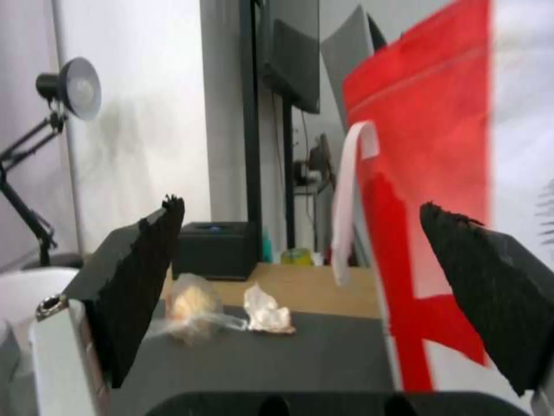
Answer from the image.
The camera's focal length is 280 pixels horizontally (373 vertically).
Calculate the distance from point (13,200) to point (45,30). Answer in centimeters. Around 45 centimeters.
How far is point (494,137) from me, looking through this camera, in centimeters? Around 16 centimeters.
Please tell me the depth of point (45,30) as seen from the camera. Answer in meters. Around 0.93 meters.
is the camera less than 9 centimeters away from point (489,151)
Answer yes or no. No.
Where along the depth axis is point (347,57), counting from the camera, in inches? Around 65 inches.
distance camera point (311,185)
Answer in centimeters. Around 213 centimeters.
